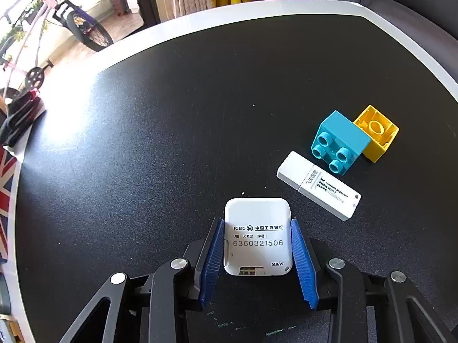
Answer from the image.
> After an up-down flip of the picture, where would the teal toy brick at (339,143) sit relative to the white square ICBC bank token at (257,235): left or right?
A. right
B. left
A
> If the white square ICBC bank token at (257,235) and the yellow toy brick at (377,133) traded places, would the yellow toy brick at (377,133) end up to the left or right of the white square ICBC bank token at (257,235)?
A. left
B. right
A
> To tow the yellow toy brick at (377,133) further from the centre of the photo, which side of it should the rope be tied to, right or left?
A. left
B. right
B
